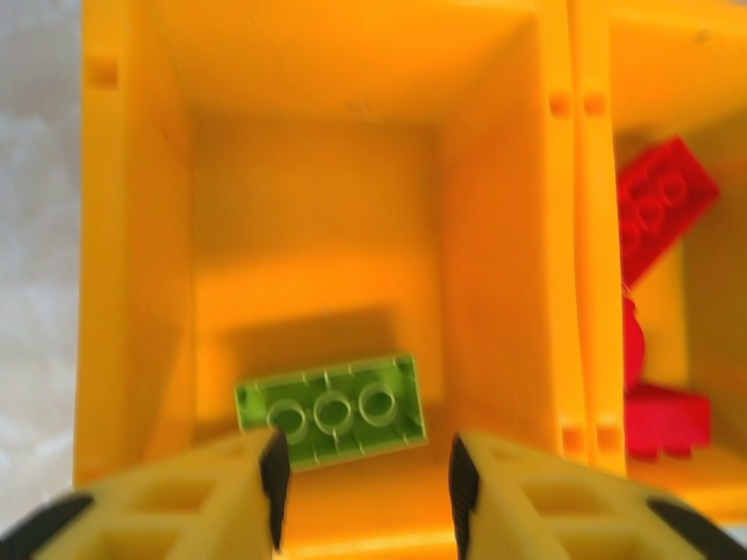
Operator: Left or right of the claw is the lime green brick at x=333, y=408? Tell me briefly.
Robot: Left, judging by the image.
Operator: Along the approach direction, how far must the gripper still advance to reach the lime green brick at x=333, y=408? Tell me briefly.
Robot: 2.2 in more.
